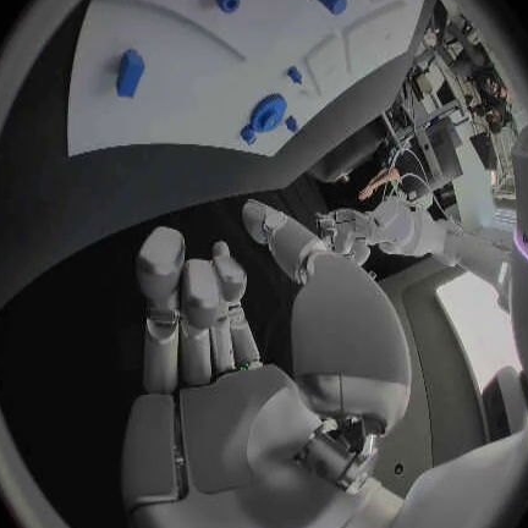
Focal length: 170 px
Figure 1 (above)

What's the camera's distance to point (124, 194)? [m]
approx. 0.165 m
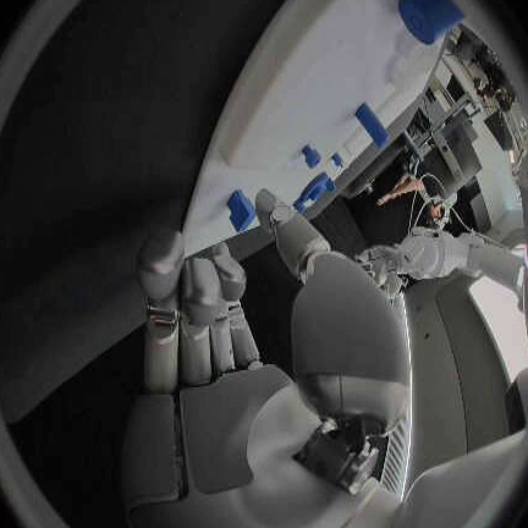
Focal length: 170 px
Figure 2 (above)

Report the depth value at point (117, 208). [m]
approx. 0.073 m
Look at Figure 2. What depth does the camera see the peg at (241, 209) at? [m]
approx. 0.138 m
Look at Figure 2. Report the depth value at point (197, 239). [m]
approx. 0.168 m
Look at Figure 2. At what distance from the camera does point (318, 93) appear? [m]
approx. 0.077 m
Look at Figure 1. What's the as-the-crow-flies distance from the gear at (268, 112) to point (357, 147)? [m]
approx. 1.468 m
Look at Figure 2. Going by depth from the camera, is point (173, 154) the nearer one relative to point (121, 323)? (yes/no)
yes
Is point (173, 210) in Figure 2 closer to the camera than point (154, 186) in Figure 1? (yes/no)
yes
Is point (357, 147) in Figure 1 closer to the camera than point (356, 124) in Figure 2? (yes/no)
no
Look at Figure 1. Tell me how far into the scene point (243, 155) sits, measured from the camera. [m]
approx. 0.304 m
